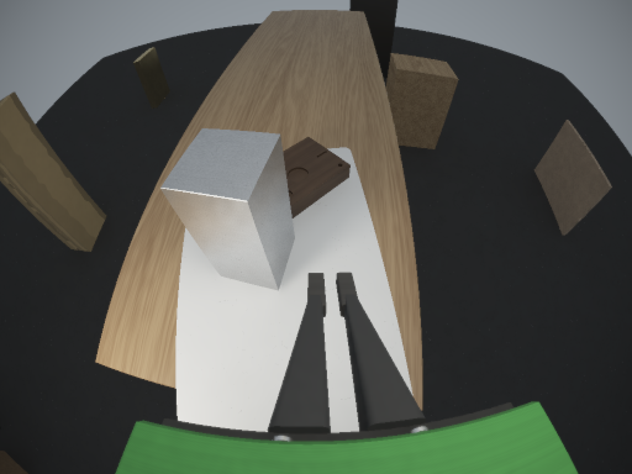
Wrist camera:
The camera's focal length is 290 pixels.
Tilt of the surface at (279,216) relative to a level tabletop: 90°
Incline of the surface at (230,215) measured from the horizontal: 90°
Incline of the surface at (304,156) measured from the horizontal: 0°
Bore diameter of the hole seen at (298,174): 0.04 m
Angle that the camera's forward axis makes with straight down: 31°
